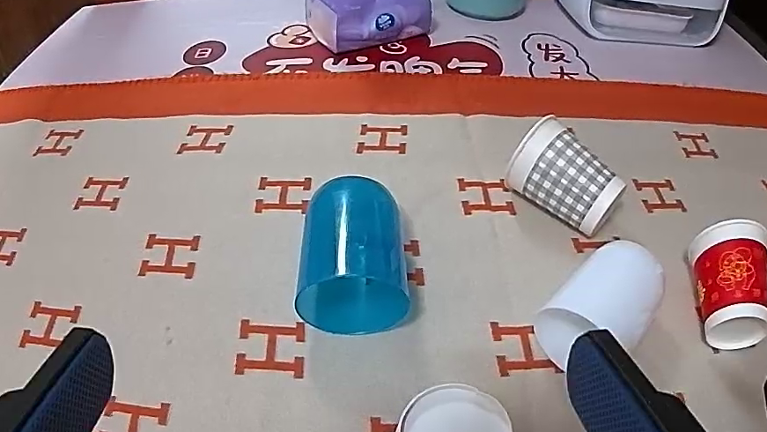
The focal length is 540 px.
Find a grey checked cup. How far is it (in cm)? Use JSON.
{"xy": [564, 176], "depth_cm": 39.3}
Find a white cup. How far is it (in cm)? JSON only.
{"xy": [603, 302], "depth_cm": 29.9}
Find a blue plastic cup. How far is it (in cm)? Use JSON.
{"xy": [352, 255], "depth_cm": 33.6}
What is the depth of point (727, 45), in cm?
67.9
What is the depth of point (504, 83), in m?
0.588
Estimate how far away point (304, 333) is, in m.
0.361
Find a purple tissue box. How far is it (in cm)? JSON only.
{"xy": [367, 11], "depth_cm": 63.3}
